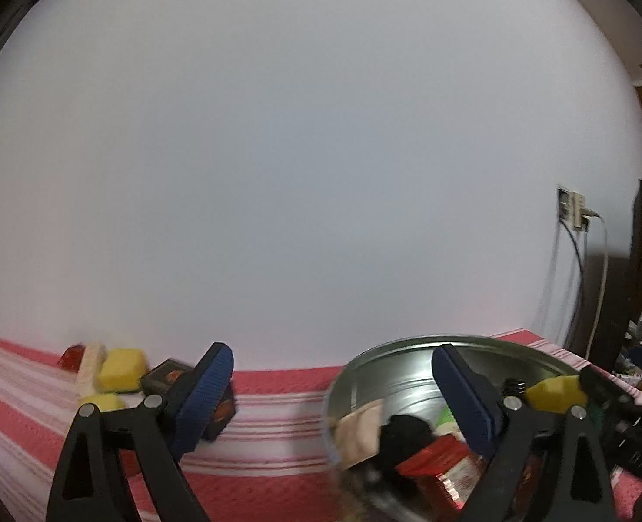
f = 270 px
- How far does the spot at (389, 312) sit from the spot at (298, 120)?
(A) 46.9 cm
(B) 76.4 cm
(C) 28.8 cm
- C
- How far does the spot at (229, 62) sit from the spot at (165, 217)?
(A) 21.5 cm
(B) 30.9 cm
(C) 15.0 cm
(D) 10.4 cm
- A
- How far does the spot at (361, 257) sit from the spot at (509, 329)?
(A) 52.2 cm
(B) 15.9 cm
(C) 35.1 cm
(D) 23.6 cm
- C
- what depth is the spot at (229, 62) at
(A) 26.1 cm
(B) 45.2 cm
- A
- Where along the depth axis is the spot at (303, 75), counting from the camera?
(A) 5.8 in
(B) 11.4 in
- B
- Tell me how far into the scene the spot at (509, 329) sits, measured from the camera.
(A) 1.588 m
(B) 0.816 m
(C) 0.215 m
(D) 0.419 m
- D
